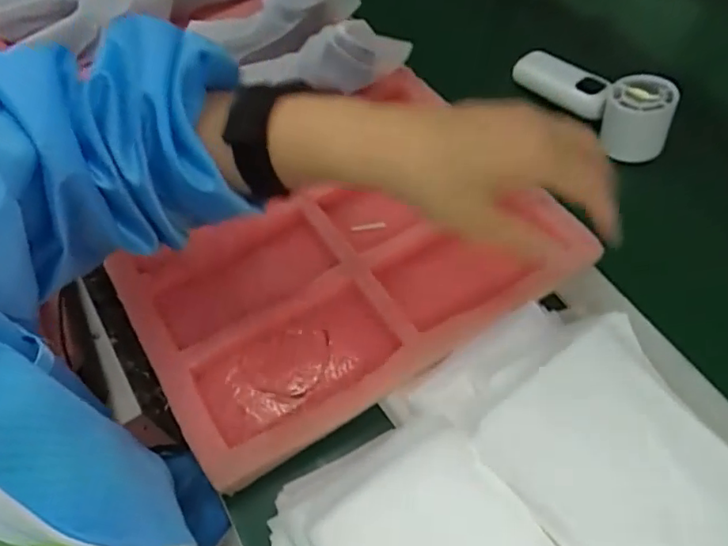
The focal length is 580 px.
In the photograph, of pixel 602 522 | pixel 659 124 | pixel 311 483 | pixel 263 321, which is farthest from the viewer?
pixel 659 124

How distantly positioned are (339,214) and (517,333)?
0.18m

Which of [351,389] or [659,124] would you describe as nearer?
[351,389]

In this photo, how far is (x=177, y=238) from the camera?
1.205 ft

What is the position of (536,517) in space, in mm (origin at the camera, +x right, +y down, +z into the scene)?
(100, 143, 346)

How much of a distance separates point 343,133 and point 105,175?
135 mm

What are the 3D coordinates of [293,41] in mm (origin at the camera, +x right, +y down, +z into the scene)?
(-69, -223, 554)

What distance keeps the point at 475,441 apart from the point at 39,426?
9.92 inches

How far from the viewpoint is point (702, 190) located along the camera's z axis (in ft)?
3.57

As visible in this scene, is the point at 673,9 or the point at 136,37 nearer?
the point at 136,37

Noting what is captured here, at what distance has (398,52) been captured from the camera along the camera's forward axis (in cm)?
52.2

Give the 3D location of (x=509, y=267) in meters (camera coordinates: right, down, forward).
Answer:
(0.112, -0.005, 0.454)

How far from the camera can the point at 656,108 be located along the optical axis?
503mm

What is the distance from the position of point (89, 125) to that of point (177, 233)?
86mm

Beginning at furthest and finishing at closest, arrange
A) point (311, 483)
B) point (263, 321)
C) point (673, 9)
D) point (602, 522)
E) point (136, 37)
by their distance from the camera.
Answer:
point (673, 9)
point (263, 321)
point (311, 483)
point (602, 522)
point (136, 37)

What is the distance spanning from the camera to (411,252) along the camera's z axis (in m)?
0.46

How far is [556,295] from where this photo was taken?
459 mm

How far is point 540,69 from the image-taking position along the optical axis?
22.09 inches

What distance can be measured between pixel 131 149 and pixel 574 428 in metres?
0.31

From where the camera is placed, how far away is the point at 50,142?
0.963 ft

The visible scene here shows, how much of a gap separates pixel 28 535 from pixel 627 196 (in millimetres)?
1131

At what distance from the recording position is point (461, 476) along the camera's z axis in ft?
1.18

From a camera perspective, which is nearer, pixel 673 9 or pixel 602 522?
pixel 602 522
